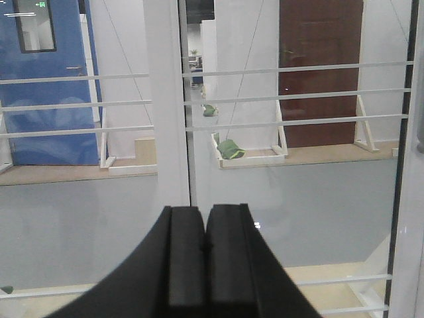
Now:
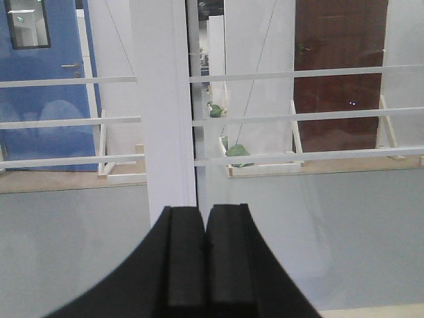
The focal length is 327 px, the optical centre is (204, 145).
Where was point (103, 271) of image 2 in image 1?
[119, 243]
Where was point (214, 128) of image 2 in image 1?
[207, 126]
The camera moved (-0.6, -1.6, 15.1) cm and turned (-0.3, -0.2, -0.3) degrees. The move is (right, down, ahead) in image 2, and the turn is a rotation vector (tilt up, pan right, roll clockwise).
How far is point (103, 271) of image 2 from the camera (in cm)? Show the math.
Match in image 1: (119, 243)
Lens distortion: small
Without the rotation = (119, 243) rotated by (0.3, 0.2, 0.3) degrees = (120, 241)
Disparity in y = 241 - 271 = -30 px
Pixels from centre = 241 - 145 = 96 px
Depth = (focal length · move down - pixels from centre · move ahead) / disparity = (327 · (-1.6) - 96 · 15.1) / (-30) = (-523.2 - 1449.6) / (-30) = -1972.8 / (-30) = 65.8 cm
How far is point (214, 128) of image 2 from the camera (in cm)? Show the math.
Match in image 1: (207, 126)
Lens distortion: small
Without the rotation = (207, 126) rotated by (0.3, 0.2, 0.3) degrees = (208, 124)
Disparity in x = 208 - 214 = -6 px, too small to triangulate
Depth by eye ≈ 52.5 cm
